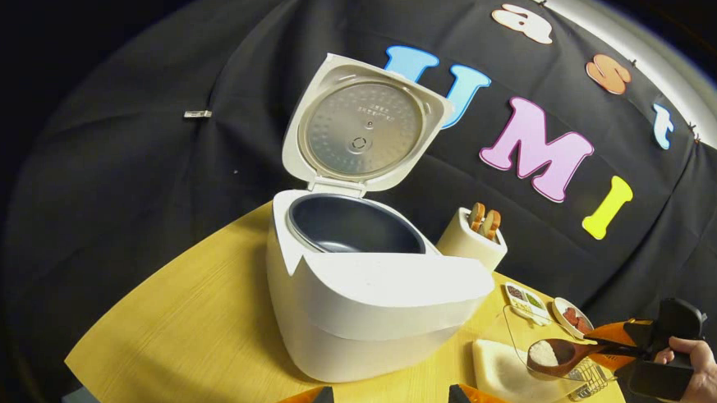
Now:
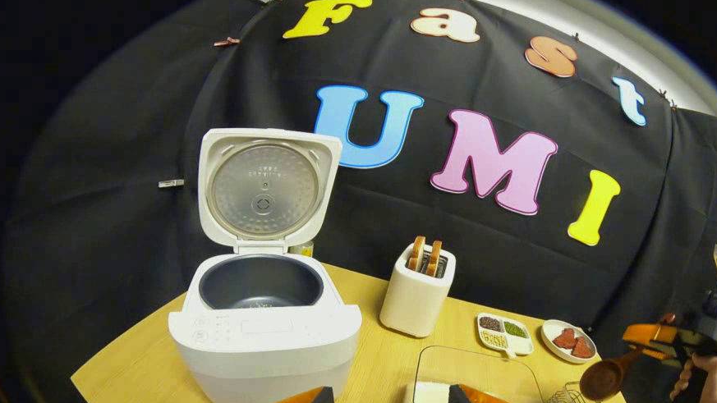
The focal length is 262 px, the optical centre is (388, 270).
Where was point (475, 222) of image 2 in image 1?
[509, 198]
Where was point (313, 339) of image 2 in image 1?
[473, 287]
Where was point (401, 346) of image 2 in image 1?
hidden
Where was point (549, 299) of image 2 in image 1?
[554, 280]
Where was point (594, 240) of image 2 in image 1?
[600, 235]
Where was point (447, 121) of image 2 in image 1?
[506, 105]
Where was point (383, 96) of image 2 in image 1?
[454, 68]
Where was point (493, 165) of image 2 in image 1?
[537, 152]
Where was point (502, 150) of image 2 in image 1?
[547, 142]
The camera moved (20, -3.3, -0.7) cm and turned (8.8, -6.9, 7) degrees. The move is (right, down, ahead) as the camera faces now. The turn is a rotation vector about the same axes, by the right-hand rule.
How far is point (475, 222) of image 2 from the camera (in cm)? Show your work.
In image 1: (509, 198)
Lens distortion: too large to triangulate
Depth by eye ≈ 75.9 cm
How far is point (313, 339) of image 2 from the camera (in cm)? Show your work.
In image 1: (473, 287)
Lens distortion: too large to triangulate
Depth by eye ≈ 25.2 cm
